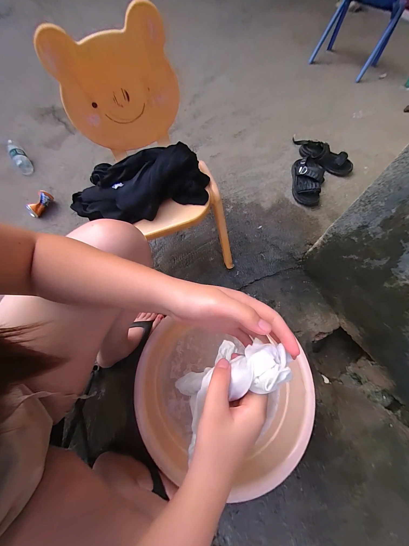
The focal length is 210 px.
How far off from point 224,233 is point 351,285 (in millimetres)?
421

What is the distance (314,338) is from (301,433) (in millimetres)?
343

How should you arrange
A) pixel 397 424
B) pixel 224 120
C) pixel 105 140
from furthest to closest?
pixel 224 120 > pixel 397 424 > pixel 105 140

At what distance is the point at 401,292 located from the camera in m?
0.529

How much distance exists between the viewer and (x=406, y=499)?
0.531m

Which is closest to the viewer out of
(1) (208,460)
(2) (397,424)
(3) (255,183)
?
(1) (208,460)

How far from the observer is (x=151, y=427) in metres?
0.491

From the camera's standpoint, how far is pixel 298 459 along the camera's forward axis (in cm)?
46.8

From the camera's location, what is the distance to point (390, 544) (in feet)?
1.619

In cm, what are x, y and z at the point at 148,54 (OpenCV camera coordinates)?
(-11.6, -45.6, 44.0)

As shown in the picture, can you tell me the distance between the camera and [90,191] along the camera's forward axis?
527 millimetres

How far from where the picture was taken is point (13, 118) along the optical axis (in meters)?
1.006

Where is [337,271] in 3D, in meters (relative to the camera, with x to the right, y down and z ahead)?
(0.421, -0.005, 0.668)

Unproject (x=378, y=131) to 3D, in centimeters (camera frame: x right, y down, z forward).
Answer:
(80.2, -64.8, 96.7)

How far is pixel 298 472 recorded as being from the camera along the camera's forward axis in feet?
1.858

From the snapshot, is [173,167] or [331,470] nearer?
[173,167]

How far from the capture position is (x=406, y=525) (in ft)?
1.673

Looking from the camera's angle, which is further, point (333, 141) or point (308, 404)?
point (333, 141)

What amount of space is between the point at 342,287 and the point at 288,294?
0.562 feet

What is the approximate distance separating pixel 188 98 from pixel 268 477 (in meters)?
1.413

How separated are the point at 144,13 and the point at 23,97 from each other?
3.452 feet

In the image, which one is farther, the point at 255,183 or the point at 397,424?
the point at 255,183

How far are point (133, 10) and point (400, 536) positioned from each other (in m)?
1.295
